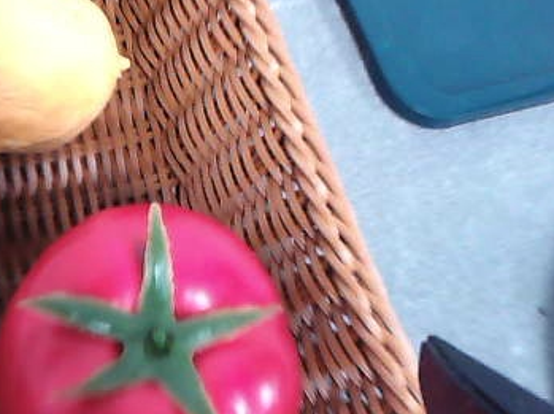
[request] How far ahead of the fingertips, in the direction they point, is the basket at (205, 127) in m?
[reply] 0.129 m
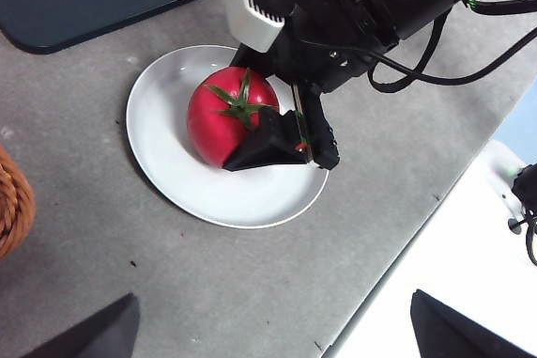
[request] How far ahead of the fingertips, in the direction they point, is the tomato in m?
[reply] 0.235 m
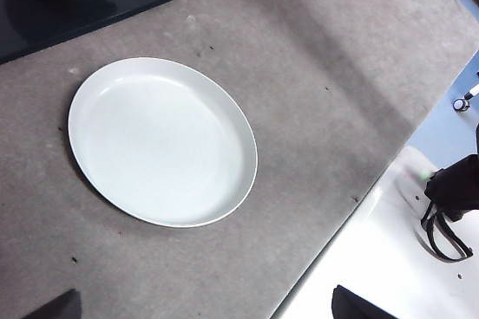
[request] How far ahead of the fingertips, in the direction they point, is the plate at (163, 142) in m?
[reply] 0.283 m
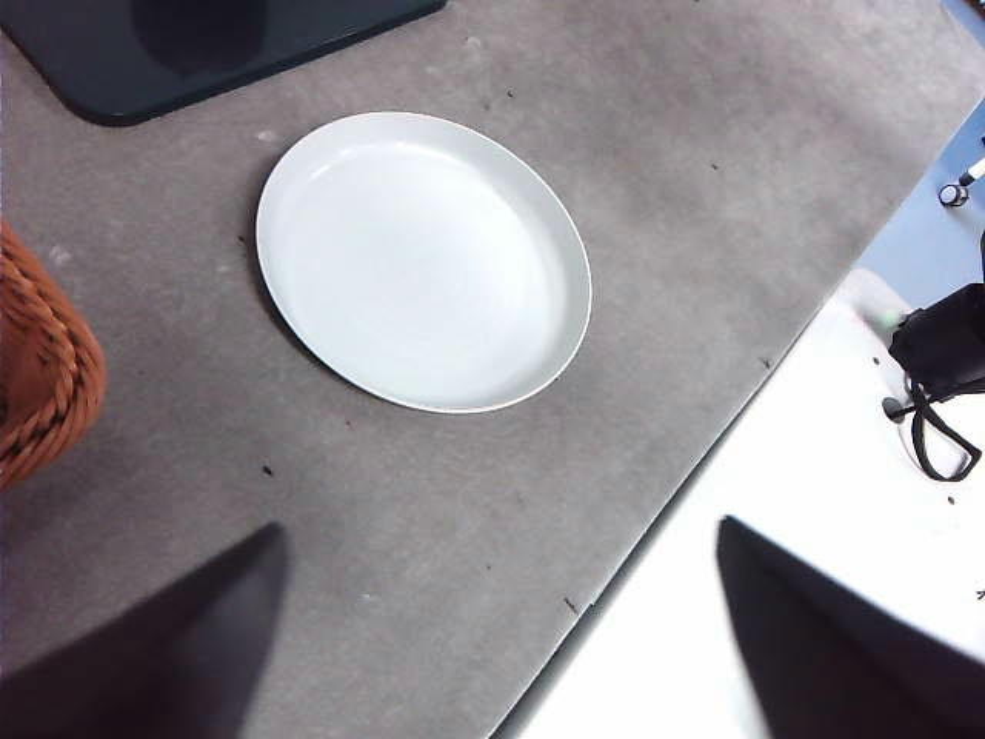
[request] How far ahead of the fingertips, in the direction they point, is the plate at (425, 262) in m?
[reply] 0.283 m
